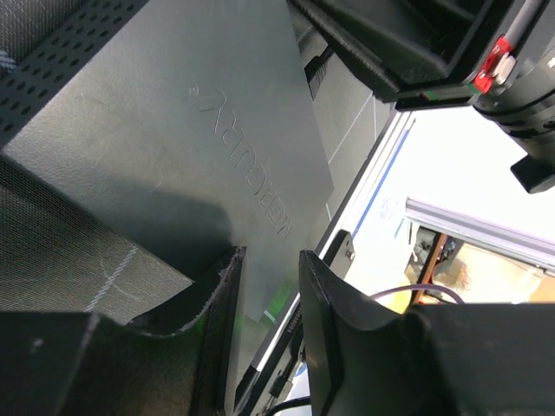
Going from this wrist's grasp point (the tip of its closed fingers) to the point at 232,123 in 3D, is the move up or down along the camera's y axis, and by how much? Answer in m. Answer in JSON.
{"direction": "up", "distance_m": 0.049}

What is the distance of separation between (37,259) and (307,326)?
0.288 feet

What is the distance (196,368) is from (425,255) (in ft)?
10.51

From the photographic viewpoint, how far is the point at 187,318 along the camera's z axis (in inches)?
2.86

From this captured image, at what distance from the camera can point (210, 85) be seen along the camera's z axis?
107mm

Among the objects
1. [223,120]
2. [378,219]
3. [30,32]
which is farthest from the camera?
[378,219]

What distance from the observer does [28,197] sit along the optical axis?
0.315ft

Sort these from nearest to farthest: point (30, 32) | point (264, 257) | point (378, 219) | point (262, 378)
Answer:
point (30, 32) → point (264, 257) → point (262, 378) → point (378, 219)

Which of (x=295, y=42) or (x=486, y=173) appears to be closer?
(x=295, y=42)

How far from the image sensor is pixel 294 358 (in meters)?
0.32

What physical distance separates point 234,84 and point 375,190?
0.33 m

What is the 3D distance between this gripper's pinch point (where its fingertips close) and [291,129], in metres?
0.06

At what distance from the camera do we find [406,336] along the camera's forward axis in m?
0.04

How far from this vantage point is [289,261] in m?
0.20

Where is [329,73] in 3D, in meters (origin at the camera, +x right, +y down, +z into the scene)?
(0.033, -0.089, 0.220)

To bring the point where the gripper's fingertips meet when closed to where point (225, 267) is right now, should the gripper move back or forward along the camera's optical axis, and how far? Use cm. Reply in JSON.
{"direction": "back", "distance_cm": 3.5}

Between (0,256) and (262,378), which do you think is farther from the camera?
(262,378)

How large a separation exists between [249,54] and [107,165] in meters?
0.06

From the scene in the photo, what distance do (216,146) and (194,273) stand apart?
0.05 meters

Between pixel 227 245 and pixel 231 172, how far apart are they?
0.03 metres

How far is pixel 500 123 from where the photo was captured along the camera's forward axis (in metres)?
0.18

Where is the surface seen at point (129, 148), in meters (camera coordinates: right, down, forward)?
(-0.040, -0.016, 0.090)

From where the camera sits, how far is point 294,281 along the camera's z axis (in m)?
0.29

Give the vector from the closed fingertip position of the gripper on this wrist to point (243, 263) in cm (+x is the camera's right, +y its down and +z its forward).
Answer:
(-1.2, 0.6, 0.1)

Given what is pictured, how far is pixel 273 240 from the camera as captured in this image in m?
0.18

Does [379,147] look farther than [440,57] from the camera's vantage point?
Yes

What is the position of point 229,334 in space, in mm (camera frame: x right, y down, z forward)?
(-15, 38, 103)
